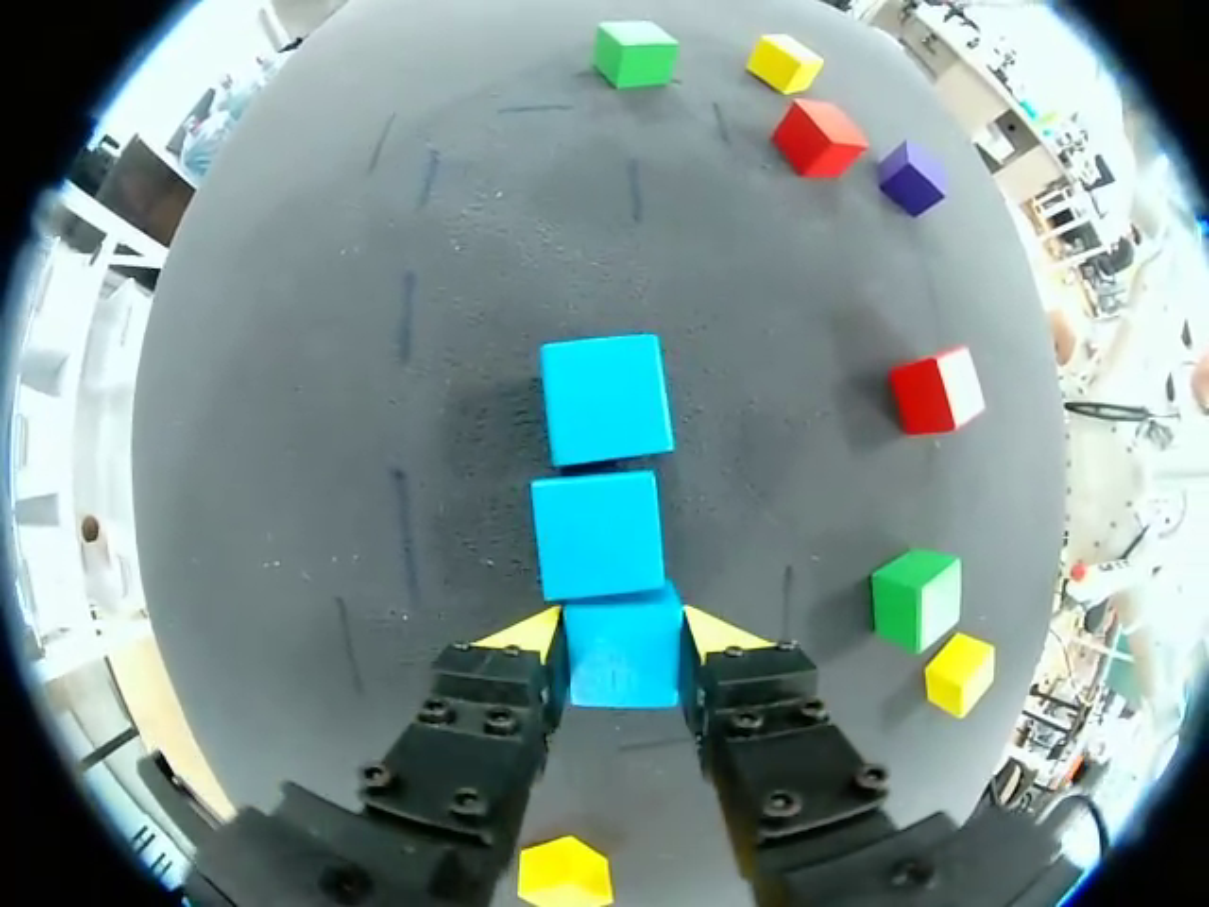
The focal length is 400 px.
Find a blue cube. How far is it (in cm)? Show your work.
Pixel: (607, 392)
Edge pixels: (598, 339), (613, 457)
Size in pixels = sqrt((613 - 598)^2 + (457 - 339)^2) = 119 px
Actual size: about 2.9 cm
Distance from the camera = focal length * actual size / size in pixels = 400 * 2.9 / 119 = 9.7 cm
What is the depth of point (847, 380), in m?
0.137
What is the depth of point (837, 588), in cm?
13.4
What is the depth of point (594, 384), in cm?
9.4
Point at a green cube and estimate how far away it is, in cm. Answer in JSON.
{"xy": [917, 586], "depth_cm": 11.0}
